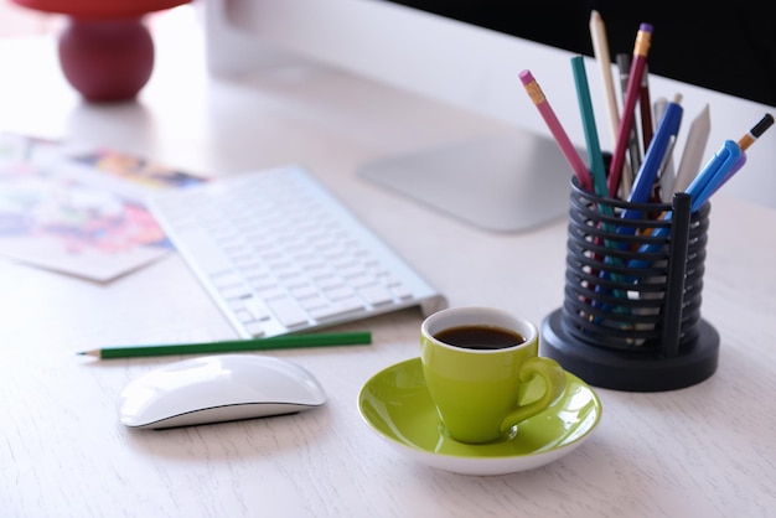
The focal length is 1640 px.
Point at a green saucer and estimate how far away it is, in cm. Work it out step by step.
Pixel: (433, 447)
Endpoints: (358, 410), (589, 435)
Size in the image = sqrt((589 - 358)**2 + (435 - 410)**2) = 232 px
Physical size ~ 12.3 cm
Depth = focal length * physical size / size in the image = 1640 * 12.3 / 232 = 86.9 cm
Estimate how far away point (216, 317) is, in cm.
101.7
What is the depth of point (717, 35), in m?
0.975
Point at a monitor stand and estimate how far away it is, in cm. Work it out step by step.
Pixel: (485, 180)
Endpoints: (358, 172), (569, 187)
Size in the image = sqrt((569 - 358)**2 + (187 - 172)**2) = 212 px
Physical size ~ 16.2 cm
Depth = focal length * physical size / size in the image = 1640 * 16.2 / 212 = 125.3 cm
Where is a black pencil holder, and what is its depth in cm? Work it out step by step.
Pixel: (632, 295)
Endpoints: (630, 203), (635, 389)
Size in the image = sqrt((635 - 630)**2 + (389 - 203)**2) = 186 px
Physical size ~ 10.5 cm
Depth = focal length * physical size / size in the image = 1640 * 10.5 / 186 = 92.6 cm
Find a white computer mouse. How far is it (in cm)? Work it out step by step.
Pixel: (218, 392)
Endpoints: (119, 402), (317, 382)
Size in the image = sqrt((317 - 119)**2 + (402 - 382)**2) = 199 px
Physical size ~ 10.8 cm
Depth = focal length * physical size / size in the image = 1640 * 10.8 / 199 = 89.0 cm
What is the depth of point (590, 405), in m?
0.869
